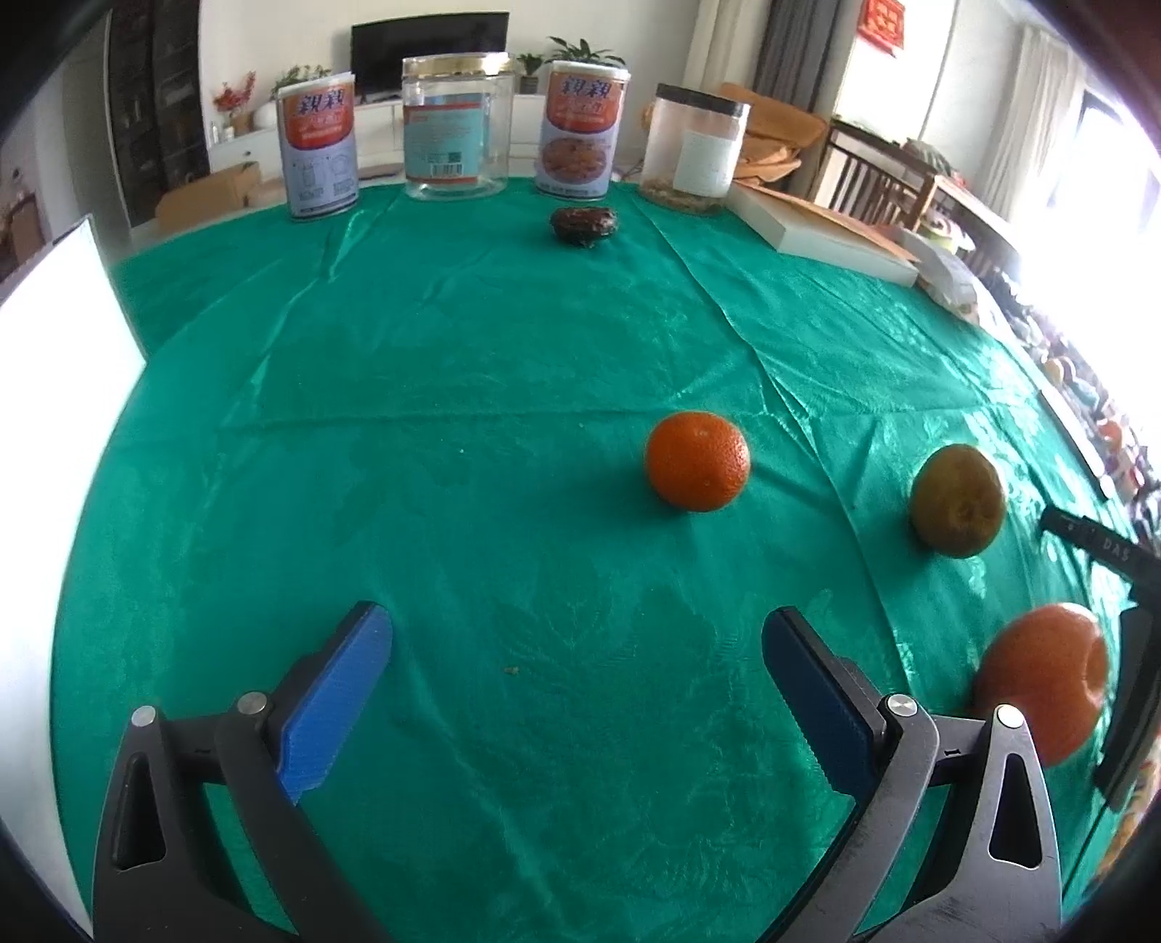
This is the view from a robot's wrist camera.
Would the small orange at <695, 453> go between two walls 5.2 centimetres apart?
Yes
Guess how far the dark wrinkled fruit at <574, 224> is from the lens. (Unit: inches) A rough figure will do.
10 inches
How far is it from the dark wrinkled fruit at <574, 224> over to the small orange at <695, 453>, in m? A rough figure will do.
0.19 metres
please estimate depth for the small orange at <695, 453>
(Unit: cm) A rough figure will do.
13 centimetres
